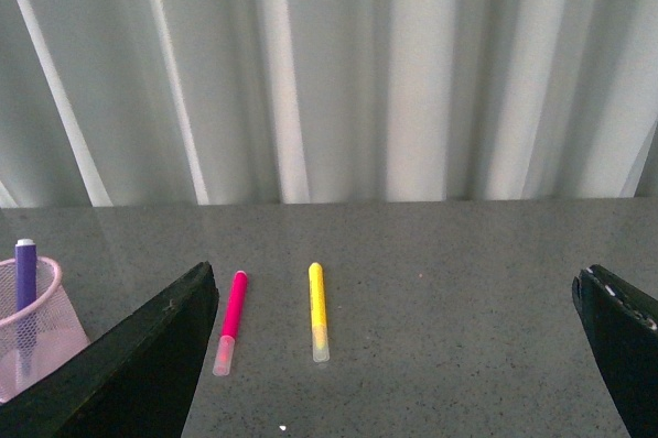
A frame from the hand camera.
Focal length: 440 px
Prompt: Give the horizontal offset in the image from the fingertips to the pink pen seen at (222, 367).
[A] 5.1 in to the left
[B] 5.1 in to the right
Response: A

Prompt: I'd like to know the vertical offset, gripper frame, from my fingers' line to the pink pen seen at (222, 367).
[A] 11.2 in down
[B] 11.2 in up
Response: A

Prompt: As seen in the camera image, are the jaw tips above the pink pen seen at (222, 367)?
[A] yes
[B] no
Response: A

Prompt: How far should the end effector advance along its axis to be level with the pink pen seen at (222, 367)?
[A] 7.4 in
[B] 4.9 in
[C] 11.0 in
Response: A

